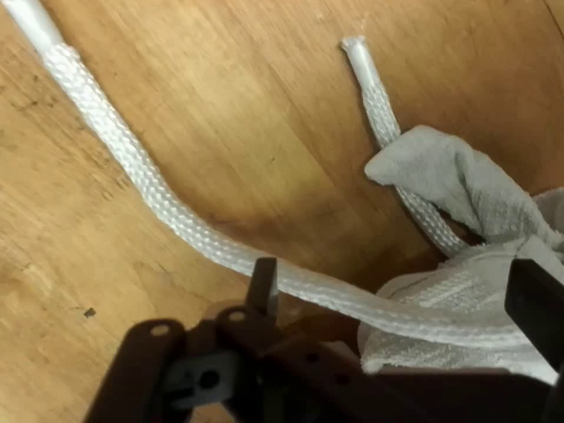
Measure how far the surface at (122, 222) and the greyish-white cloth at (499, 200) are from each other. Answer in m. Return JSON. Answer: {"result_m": 0.200}
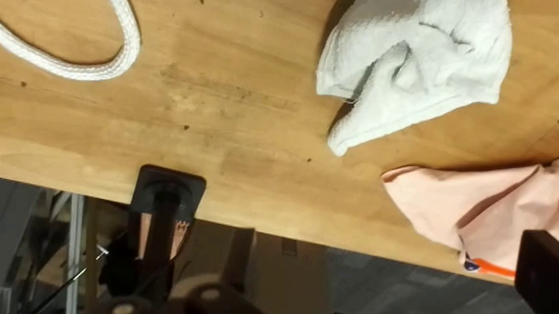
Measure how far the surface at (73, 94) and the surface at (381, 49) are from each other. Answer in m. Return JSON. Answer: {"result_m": 0.292}
